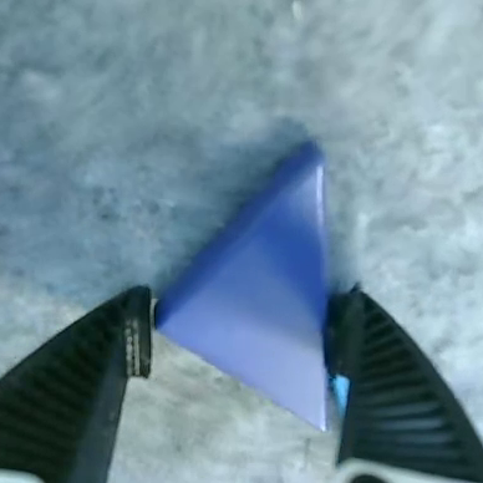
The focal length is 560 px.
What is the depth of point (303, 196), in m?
0.100
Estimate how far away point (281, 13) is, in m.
0.094
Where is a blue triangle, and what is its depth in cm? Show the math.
Position in the image: (245, 308)
Endpoints: (173, 284), (327, 286)
Apparent span = sqrt((327 - 173)^2 + (286 - 284)^2) = 154 px
Real span ≈ 3.0 cm
Depth = focal length * real span / apparent span = 560 * 3.0 / 154 = 10.9 cm
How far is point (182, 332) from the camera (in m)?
0.112
